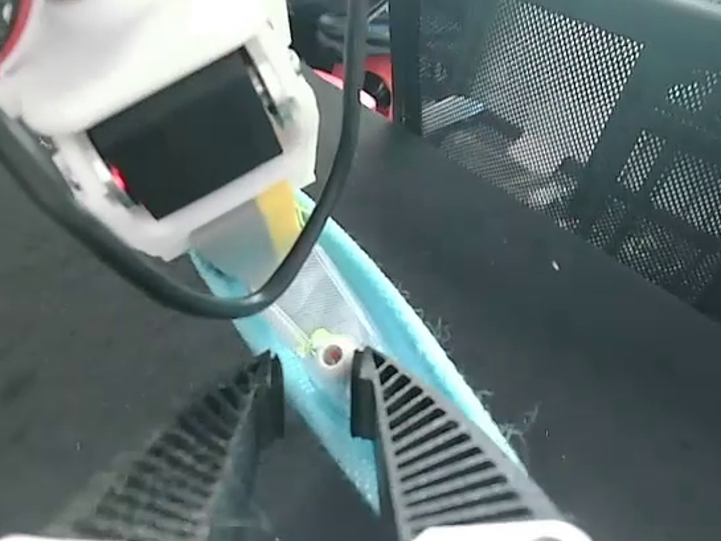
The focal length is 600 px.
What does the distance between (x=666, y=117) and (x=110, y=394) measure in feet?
1.330

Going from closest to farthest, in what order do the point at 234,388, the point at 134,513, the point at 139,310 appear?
the point at 134,513 < the point at 234,388 < the point at 139,310

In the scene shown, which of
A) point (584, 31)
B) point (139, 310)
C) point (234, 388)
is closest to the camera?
point (234, 388)

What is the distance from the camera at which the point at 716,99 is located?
0.405 m

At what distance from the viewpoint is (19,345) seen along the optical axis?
1.011 feet

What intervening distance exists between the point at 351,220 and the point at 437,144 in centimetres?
18.0

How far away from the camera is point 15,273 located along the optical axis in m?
0.347

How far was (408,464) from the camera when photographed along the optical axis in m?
0.097

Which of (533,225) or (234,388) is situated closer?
(234,388)

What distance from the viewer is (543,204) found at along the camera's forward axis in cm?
54.2

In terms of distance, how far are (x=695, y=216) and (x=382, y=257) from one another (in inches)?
9.45

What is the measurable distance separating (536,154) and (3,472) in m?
0.450

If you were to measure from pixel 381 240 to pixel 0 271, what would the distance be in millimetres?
251

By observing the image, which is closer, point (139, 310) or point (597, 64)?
point (139, 310)

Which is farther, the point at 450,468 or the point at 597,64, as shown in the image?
the point at 597,64

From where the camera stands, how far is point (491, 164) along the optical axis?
22.17 inches

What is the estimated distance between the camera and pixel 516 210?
520 mm

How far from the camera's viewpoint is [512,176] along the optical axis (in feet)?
1.813

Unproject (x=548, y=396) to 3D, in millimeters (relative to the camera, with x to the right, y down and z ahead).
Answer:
(110, 74, 360)

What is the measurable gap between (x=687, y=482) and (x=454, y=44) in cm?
37.8

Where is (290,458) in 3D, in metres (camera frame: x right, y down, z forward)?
(-0.034, 0.091, 0.290)

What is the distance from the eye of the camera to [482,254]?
0.460 m

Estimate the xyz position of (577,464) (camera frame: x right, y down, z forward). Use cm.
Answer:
(11.4, 10.3, 32.6)
